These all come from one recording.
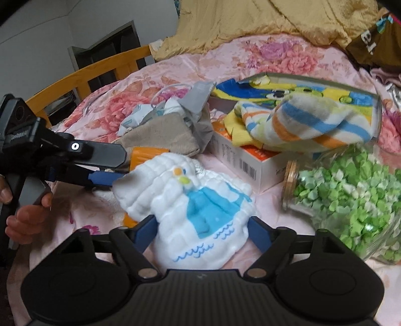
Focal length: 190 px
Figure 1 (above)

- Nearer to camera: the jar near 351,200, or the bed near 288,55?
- The jar
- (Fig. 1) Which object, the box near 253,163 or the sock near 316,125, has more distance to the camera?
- The box
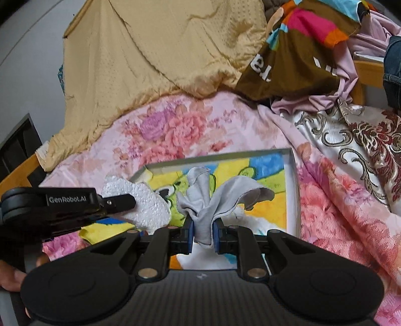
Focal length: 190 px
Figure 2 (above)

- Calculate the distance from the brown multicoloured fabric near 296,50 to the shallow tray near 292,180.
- 314 millimetres
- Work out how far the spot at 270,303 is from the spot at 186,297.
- 24 millimetres
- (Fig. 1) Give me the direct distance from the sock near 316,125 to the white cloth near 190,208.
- 125 millimetres
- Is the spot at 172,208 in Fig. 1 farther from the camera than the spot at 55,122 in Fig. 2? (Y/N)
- N
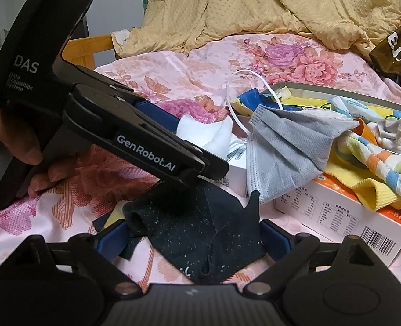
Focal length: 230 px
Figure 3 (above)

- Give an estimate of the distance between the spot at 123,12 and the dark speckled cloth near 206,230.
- 1472 millimetres
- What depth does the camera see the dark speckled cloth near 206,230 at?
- 139 millimetres
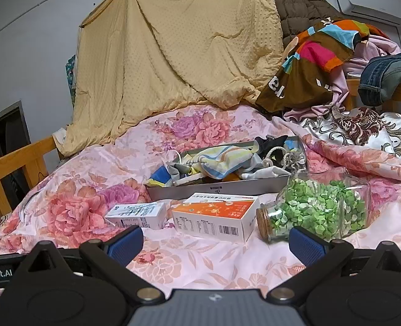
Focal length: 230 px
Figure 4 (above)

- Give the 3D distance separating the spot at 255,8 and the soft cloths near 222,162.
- 852 millimetres
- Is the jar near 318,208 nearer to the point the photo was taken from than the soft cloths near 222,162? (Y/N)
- Y
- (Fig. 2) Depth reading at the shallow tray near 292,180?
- 271 millimetres
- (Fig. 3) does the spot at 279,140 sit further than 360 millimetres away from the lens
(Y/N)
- N
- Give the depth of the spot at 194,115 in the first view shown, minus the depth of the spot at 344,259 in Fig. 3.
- 148 millimetres
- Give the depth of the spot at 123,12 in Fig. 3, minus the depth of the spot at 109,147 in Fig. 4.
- 286 millimetres
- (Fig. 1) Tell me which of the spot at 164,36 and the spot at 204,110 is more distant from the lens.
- The spot at 164,36
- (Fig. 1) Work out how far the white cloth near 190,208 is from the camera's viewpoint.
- 143 millimetres
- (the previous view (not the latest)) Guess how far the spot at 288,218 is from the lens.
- 179 millimetres
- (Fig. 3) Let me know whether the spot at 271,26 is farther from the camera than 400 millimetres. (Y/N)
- Y
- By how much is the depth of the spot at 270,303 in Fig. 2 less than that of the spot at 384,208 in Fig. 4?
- 200 millimetres
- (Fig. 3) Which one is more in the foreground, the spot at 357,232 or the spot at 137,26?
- The spot at 357,232
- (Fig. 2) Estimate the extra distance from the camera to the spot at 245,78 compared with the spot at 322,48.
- 208 millimetres
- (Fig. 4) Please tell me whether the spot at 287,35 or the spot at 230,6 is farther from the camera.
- The spot at 230,6
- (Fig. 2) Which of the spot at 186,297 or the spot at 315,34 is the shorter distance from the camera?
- The spot at 186,297
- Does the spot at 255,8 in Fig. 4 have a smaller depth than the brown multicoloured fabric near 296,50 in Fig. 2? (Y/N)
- N
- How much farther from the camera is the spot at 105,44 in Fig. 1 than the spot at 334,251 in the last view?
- 1411 millimetres
